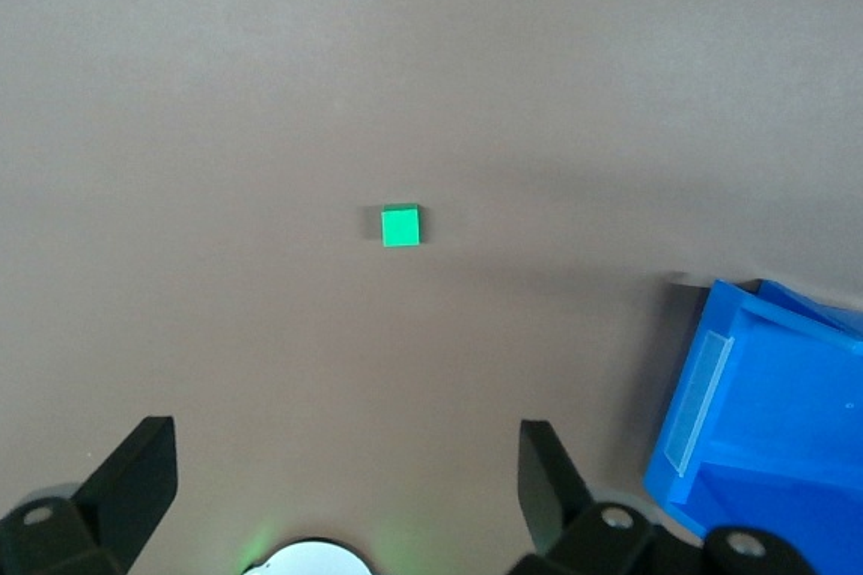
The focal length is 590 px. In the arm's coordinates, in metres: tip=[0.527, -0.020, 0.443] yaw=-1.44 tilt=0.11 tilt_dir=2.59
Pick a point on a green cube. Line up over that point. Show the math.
Green cube: pixel (399, 219)
Spot straight below the gripper: (403, 227)
Offset right in the image ≈ -0.003 m
Offset up in the image ≈ 0.008 m
Image right, in the arm's axes = (cos(yaw), sin(yaw)) = (cos(-1.44), sin(-1.44)) = (0.130, -0.991)
Image up, in the arm's axes = (-sin(yaw), cos(yaw)) = (0.991, 0.130)
Move = offset right * image right + offset up * image up = -0.003 * (0.130, -0.991) + 0.008 * (0.991, 0.130) = (0.008, 0.004) m
Goal = tip + move = (0.527, -0.020) + (0.008, 0.004) = (0.535, -0.016) m
Length of the move = sqrt(0.008^2 + 0.004^2) = 0.009 m
Already lined up (within 0.02 m)? 0.009 < 0.02, so yes
